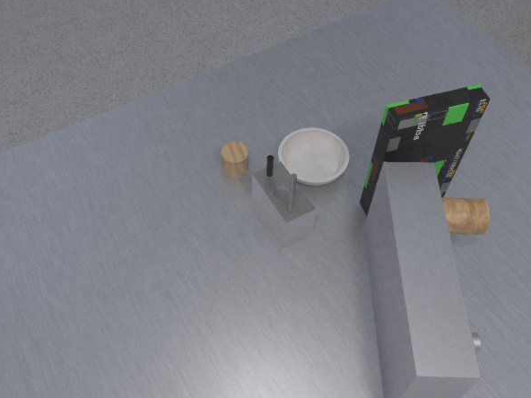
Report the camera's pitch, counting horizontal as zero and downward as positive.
about 55 degrees
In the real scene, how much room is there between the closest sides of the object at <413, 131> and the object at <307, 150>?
about 0.034 meters
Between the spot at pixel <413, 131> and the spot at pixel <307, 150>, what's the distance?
about 0.185 meters
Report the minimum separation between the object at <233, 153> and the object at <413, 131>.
about 0.140 meters
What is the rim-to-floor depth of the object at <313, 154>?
about 0.016 meters
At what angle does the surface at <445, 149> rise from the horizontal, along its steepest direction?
about 90 degrees
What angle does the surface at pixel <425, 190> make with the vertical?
about 90 degrees
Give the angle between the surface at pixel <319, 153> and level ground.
about 0 degrees
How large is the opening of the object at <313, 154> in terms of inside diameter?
about 0.077 meters
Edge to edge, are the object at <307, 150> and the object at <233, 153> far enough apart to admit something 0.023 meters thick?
yes
